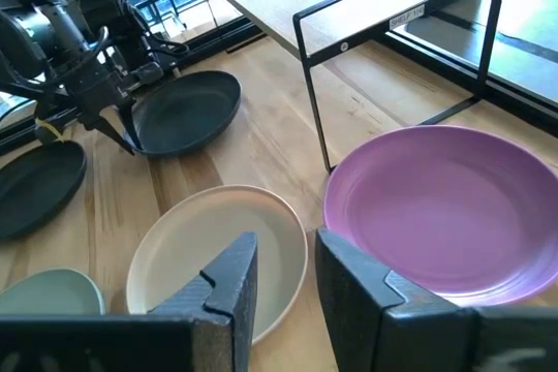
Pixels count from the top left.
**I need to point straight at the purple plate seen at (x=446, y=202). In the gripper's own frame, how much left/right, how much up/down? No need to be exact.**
17 cm right, 7 cm down

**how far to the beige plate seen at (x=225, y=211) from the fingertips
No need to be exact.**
28 cm

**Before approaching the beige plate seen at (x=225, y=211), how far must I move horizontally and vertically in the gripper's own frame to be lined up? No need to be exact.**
4 cm left, 11 cm down

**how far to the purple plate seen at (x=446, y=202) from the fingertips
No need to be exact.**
27 cm

